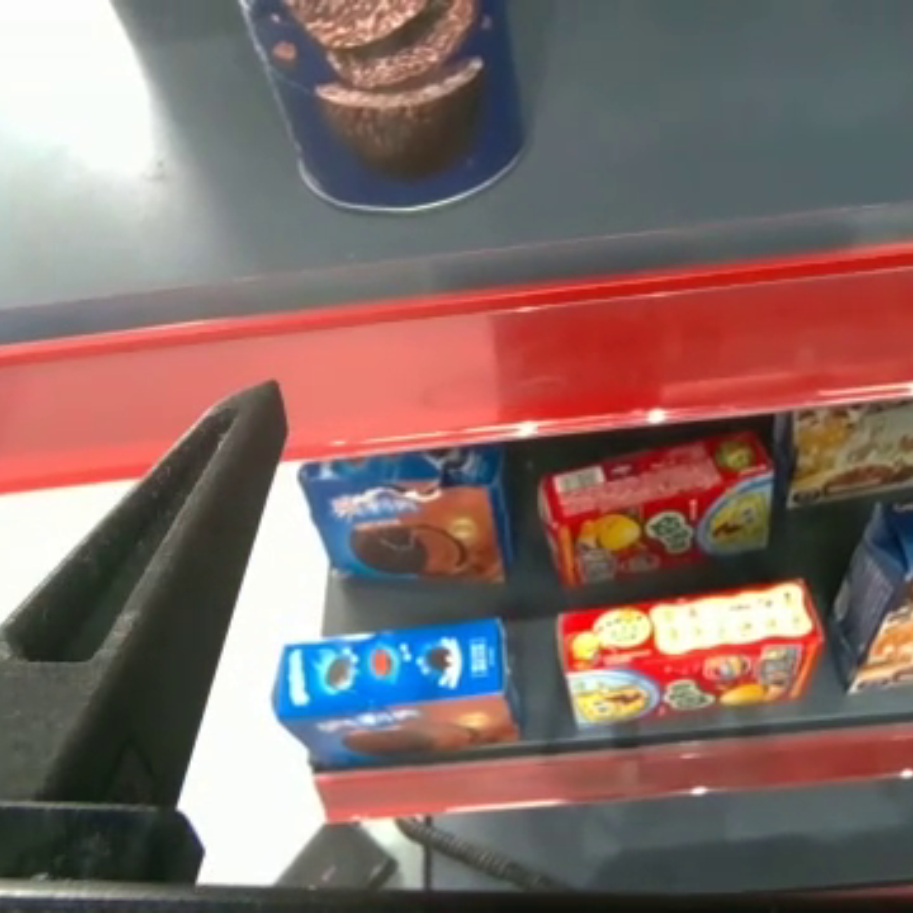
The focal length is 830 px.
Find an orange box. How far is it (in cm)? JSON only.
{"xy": [680, 655], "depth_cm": 48.2}
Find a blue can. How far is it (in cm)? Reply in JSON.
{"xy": [389, 67], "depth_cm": 19.6}
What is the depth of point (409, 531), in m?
0.586
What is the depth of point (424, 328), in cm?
21.3
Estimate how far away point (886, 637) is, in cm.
47.9
